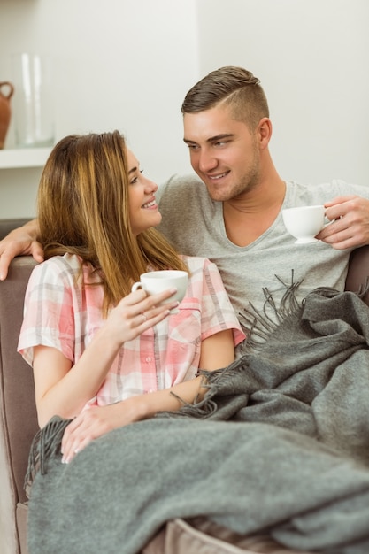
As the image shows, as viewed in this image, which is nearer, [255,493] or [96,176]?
[255,493]

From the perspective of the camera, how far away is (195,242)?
6.63 ft

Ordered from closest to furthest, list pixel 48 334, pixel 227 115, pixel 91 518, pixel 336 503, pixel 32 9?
pixel 336 503, pixel 91 518, pixel 48 334, pixel 227 115, pixel 32 9

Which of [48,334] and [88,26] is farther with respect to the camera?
[88,26]

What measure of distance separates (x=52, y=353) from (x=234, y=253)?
1.87 ft

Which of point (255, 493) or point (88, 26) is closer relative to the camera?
point (255, 493)

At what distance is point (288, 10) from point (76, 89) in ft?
2.42

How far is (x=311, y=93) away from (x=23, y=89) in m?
0.95

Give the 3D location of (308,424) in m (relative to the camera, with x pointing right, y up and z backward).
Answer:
(0.22, -0.27, -1.47)

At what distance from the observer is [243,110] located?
80.5 inches

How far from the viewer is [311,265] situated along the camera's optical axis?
6.43ft

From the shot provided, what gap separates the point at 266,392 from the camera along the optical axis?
1581mm

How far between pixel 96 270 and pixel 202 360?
0.30 metres

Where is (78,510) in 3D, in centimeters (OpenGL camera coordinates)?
(-17, -38, -133)

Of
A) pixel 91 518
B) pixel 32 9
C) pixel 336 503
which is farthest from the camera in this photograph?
pixel 32 9

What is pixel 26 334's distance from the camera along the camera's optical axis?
5.28 ft

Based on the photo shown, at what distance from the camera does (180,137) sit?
8.59 feet

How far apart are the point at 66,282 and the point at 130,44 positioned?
1.16 m

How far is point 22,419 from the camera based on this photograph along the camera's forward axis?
168cm

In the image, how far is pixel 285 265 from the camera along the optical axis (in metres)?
1.96

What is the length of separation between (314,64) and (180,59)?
1.51ft

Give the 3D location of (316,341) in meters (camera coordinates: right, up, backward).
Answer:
(0.28, -0.13, -1.71)

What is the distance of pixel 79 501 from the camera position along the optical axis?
133cm
